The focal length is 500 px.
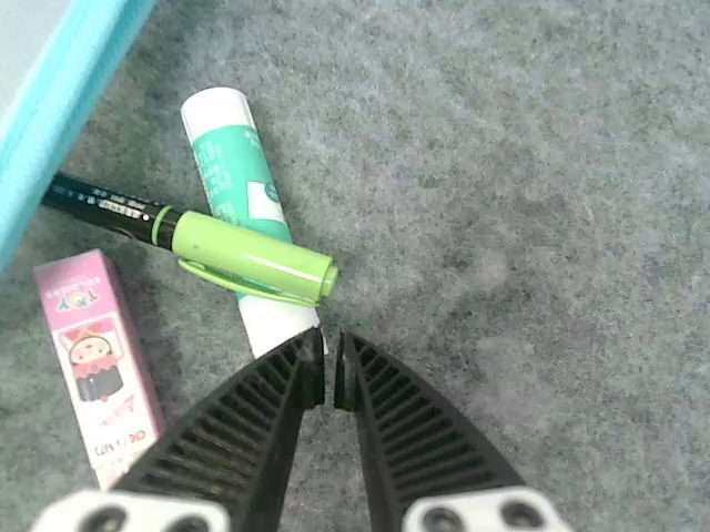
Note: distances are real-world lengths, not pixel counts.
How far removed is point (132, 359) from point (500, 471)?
9.2 cm

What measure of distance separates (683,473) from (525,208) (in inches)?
4.11

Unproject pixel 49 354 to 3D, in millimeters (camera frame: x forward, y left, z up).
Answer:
(134, 85, -23)

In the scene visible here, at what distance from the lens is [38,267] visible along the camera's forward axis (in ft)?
0.41

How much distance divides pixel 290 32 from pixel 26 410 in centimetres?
14.0

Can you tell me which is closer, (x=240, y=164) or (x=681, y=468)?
(x=240, y=164)

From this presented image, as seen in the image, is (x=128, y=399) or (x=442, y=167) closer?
(x=128, y=399)

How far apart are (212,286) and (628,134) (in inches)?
6.52

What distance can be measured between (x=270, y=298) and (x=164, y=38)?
0.10 metres

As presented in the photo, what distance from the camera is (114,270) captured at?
14.0 cm

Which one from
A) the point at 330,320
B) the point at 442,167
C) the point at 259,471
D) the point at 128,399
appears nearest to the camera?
the point at 259,471

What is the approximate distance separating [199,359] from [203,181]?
0.05 meters

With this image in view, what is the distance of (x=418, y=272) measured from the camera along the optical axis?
16.3cm

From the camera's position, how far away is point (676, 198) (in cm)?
19.4

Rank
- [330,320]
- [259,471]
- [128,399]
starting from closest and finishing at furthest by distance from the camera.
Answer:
[259,471] < [128,399] < [330,320]

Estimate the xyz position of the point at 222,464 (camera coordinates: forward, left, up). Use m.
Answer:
(0.085, 0.024, -0.034)

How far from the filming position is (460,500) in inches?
2.93

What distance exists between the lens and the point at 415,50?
0.18 metres

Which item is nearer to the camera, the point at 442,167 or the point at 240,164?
the point at 240,164

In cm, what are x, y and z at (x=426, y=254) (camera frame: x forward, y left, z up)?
(16.5, -2.0, 0.4)

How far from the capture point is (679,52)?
212 mm

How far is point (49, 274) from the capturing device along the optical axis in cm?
12.6

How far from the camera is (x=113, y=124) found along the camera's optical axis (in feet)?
0.50
